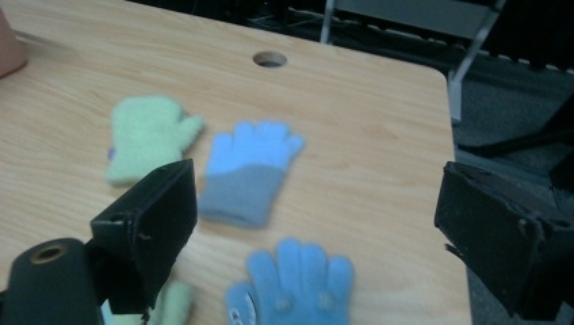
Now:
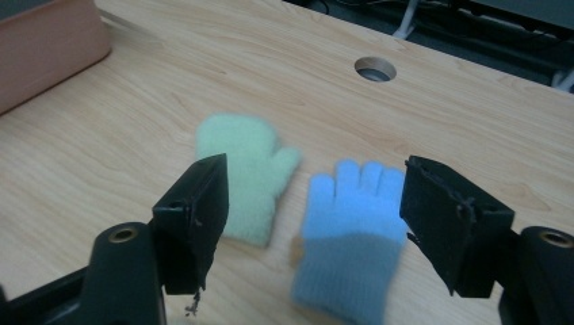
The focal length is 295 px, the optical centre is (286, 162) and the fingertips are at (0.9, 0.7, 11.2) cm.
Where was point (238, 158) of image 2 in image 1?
[149, 125]
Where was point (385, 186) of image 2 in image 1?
[272, 134]
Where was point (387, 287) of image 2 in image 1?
[273, 200]
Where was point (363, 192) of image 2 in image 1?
[255, 141]
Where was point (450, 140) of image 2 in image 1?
[327, 101]
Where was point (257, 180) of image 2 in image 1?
[166, 139]
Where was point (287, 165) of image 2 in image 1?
[193, 128]
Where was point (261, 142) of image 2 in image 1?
[169, 113]
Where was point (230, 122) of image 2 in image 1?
[141, 101]
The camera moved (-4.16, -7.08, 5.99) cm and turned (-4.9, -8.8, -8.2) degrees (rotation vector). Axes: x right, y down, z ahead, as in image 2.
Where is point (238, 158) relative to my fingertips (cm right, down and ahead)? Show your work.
Match in image 1: (149, 125)
Lens distortion: small
Without the rotation = (149, 125) rotated by (4.9, 8.8, 8.2) degrees = (207, 86)
Parallax in y = 86 - 158 = -72 px
Pixels from centre = 86 - 162 = -76 px
Depth = (focal length * move down - pixels from centre * move ahead) / parallax = (295 * (-7.08) - (-76) * 5.99) / (-72) = (-2088.6 - (-455.24)) / (-72) = -1633.36 / (-72) = 22.7 cm
Right of the camera = (x - centre x) * depth / focal length = (238 - 286) * 22.7 / 295 = -3.7 cm
Down from the camera = (y - centre y) * depth / focal length = (158 - 162) * 22.7 / 295 = -0.3 cm
From the fingertips = (right, down, depth) - fingertips = (-3.7, -0.3, 22.7) - (0.9, 0.7, 11.2) = (-4.6, -1.0, 11.5) cm
Is that point where the fingertips would close? no
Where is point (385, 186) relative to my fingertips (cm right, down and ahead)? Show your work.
Match in image 1: (272, 134)
Lens distortion: small
Without the rotation = (272, 134) rotated by (4.9, 8.8, 8.2) degrees = (323, 110)
Parallax in y = 110 - 186 = -76 px
Pixels from centre = 110 - 162 = -52 px
Depth = (focal length * move down - pixels from centre * move ahead) / parallax = (295 * (-7.08) - (-52) * 5.99) / (-76) = (-2088.6 - (-311.48)) / (-76) = -1777.12 / (-76) = 23.4 cm
Right of the camera = (x - centre x) * depth / focal length = (385 - 286) * 23.4 / 295 = 7.9 cm
Down from the camera = (y - centre y) * depth / focal length = (186 - 162) * 23.4 / 295 = 1.9 cm
From the fingertips = (right, down, depth) - fingertips = (7.9, 1.9, 23.4) - (0.9, 0.7, 11.2) = (7.0, 1.2, 12.2) cm
Is that point where the fingertips would close? no
